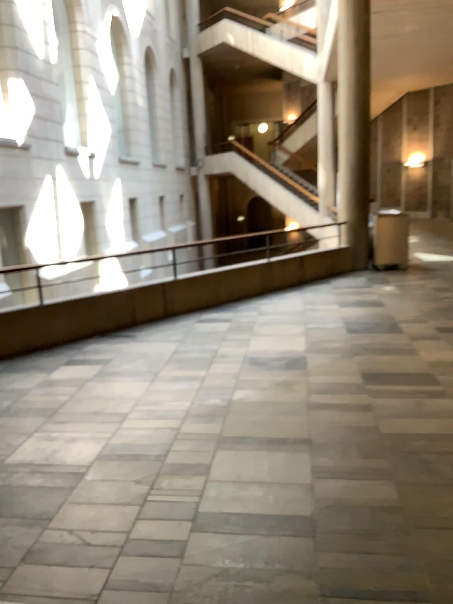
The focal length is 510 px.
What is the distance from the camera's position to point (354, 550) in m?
2.30

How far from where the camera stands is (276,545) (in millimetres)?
2350

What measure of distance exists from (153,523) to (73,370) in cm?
254

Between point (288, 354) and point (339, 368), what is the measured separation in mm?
614

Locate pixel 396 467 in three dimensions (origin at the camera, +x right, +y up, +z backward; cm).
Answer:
(98, -99, -292)

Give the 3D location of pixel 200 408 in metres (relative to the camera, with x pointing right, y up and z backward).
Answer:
(-0.19, -0.86, -3.86)

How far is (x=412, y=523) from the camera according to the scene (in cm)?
244

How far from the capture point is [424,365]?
4.50 m

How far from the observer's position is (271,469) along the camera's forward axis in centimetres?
297

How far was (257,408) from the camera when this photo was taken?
3.81m

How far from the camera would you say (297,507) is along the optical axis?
2.62 m

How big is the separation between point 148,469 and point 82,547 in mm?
697

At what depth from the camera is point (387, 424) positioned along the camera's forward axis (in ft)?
11.3

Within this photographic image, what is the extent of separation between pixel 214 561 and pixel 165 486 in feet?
2.23

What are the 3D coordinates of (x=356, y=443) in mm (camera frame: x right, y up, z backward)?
(825, -935, -3201)

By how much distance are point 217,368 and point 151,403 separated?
89 centimetres

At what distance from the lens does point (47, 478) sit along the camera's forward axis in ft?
9.82
